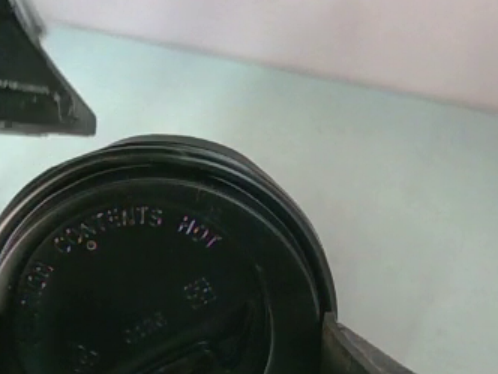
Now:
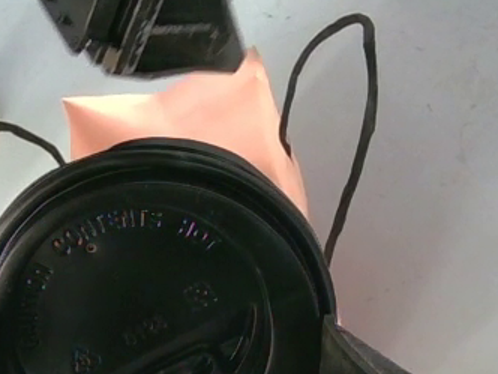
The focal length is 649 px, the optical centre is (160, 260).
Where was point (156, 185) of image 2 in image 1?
moved
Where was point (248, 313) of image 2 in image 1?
moved
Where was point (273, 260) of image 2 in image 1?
moved
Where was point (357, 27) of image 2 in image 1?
hidden
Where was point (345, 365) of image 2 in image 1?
on the gripper
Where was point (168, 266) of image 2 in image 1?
moved
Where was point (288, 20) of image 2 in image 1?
hidden
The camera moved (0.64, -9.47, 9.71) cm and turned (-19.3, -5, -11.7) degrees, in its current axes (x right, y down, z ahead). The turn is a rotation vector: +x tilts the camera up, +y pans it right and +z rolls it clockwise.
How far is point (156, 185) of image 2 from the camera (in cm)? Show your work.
Match in image 1: it moved, so can't triangulate
Depth ≈ 14.1 cm
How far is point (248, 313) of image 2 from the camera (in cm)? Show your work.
Match in image 1: it moved, so can't triangulate
Depth ≈ 14.8 cm
